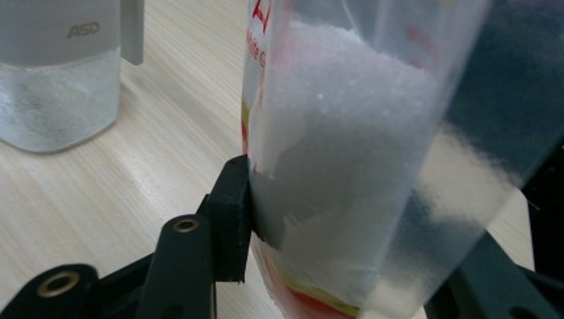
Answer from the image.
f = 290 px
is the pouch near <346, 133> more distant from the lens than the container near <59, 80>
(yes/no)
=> No.
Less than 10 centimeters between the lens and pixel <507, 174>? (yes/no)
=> Yes.
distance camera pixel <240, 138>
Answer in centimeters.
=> Roughly 26.8 centimeters.
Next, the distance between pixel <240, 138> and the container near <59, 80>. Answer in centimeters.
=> Around 14.1 centimeters, point to point.
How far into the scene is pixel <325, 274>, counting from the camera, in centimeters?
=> Looks like 7.1 centimeters.
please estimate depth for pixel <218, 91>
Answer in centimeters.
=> I'd say 30.2 centimeters.
